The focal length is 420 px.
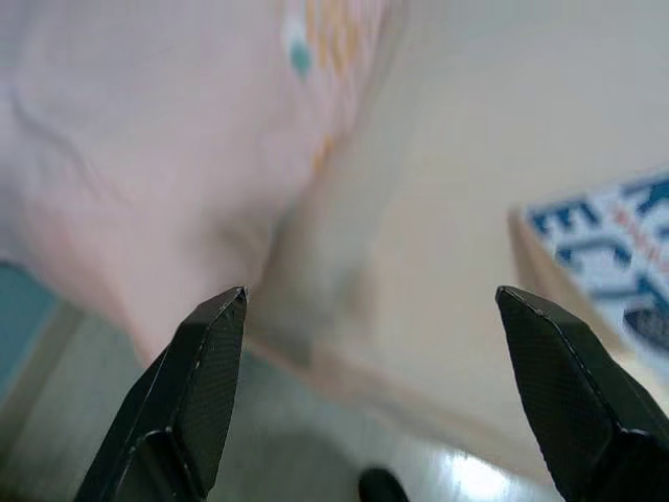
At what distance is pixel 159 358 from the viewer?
0.259 ft

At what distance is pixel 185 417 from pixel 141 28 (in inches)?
9.95

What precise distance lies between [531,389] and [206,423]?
0.070 metres

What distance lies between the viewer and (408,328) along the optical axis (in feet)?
0.857

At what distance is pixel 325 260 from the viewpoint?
0.286 meters

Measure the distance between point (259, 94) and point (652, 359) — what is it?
0.863ft

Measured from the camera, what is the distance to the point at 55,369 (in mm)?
871

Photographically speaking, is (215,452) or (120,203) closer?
(215,452)

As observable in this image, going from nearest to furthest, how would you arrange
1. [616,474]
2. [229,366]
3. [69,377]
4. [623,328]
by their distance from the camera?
1. [616,474]
2. [229,366]
3. [623,328]
4. [69,377]

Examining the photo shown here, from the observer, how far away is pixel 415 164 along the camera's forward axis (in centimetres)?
30.3

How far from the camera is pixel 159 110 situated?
240mm

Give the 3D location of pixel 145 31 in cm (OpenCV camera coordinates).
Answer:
(-11.2, -12.4, 24.9)

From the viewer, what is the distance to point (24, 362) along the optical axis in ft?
2.829

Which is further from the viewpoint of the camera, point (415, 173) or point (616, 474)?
point (415, 173)

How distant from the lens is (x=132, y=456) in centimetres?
6.3

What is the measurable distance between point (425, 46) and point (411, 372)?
0.254 meters

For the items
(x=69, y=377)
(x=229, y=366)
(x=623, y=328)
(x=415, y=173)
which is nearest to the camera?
(x=229, y=366)

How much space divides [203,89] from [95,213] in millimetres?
95

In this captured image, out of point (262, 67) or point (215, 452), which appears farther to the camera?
point (262, 67)

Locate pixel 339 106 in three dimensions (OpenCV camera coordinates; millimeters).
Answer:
(2, -107, 331)

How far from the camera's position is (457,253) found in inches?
10.70

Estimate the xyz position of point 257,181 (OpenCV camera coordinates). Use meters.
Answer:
(-0.051, -0.040, 0.275)

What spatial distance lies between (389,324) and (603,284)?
12.1 centimetres
